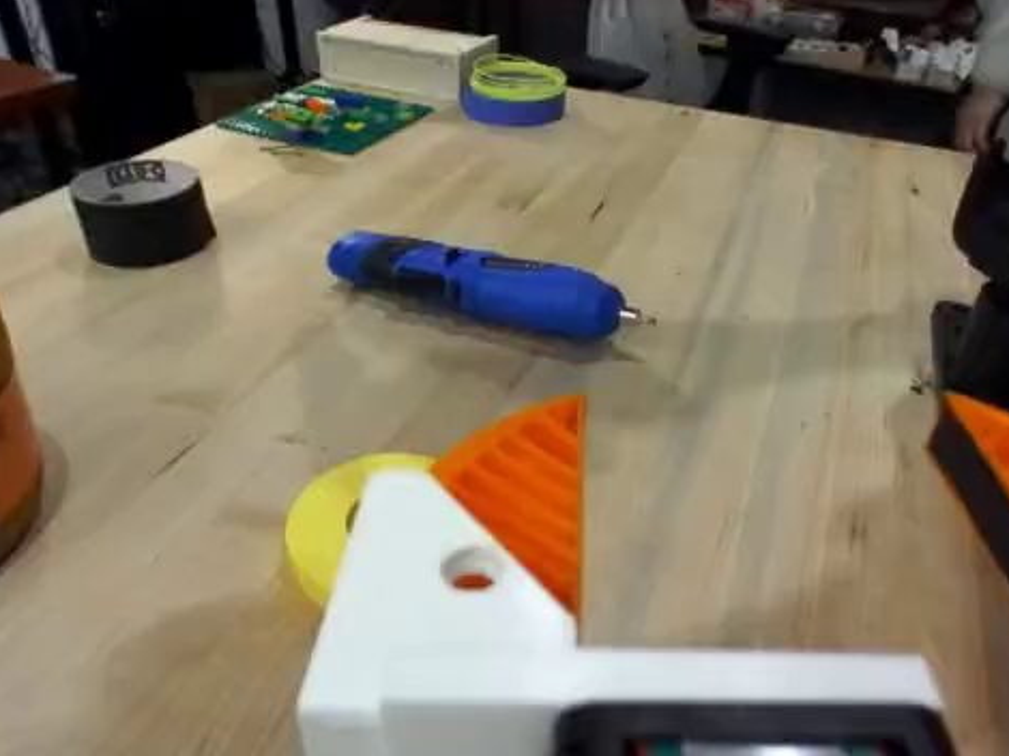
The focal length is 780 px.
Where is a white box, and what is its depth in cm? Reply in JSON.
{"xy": [378, 54], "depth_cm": 91.8}
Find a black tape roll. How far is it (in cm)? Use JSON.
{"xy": [140, 196], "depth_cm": 55.0}
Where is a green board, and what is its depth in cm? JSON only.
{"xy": [342, 132], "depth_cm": 79.6}
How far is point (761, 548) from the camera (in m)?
0.378
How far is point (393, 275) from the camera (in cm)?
52.6
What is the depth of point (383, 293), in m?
0.552
